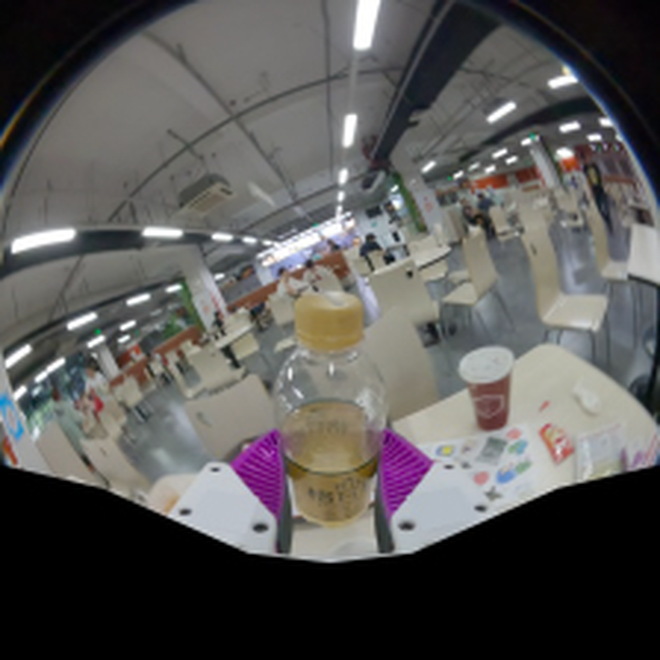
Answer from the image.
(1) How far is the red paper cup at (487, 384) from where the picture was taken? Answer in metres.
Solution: 0.31
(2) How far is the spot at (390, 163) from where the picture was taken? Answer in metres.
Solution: 5.54
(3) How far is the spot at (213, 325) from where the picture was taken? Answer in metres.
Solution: 6.70
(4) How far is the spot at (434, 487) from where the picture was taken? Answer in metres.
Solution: 0.07
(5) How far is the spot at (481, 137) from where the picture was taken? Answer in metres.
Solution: 4.34
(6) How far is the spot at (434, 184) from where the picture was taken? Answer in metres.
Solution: 5.97
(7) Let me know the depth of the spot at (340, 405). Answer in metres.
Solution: 0.09
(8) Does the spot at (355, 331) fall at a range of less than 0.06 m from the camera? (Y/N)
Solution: N.
